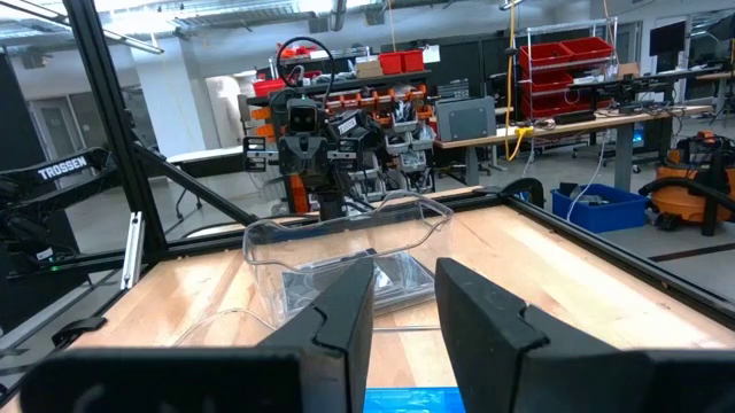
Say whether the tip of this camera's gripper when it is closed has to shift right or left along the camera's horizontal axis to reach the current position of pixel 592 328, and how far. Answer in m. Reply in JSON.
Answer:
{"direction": "right", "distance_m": 0.219}

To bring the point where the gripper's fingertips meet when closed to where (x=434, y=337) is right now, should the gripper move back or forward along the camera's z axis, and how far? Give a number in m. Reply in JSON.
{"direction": "forward", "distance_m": 0.295}

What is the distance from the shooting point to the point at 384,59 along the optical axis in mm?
2105

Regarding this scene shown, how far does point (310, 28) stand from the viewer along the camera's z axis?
3999mm

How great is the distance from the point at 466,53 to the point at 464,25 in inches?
23.41

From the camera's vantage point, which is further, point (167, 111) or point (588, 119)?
point (167, 111)

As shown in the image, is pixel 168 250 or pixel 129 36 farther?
pixel 129 36

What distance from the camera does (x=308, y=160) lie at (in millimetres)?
568

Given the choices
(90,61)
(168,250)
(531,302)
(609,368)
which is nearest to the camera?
(609,368)

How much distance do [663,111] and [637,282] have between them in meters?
2.55

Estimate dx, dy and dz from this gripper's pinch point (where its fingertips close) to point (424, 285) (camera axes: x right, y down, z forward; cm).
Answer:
(6.1, 8.2, 37.5)

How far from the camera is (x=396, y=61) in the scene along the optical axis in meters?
2.12

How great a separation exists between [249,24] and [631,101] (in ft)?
12.00

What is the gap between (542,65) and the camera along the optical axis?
3.46m

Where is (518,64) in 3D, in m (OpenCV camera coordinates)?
(1.428, -1.366, 3.535)

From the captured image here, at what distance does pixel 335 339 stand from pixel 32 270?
932mm

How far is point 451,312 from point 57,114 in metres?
4.90

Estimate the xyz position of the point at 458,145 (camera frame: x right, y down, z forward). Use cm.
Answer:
(52.1, -36.3, 215.8)

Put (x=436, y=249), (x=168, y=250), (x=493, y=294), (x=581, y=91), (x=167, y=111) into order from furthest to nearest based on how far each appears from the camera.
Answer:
(x=167, y=111), (x=581, y=91), (x=168, y=250), (x=436, y=249), (x=493, y=294)

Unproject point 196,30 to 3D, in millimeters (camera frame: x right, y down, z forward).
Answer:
(-1833, -1888, 3928)

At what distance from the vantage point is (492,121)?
86.59 inches

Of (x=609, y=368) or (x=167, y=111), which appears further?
(x=167, y=111)

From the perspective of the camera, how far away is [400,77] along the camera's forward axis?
2076mm

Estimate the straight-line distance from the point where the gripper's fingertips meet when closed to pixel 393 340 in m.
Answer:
0.33

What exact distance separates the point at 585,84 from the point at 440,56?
1310 mm

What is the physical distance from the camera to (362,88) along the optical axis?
83.10 inches

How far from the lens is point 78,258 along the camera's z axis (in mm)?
747
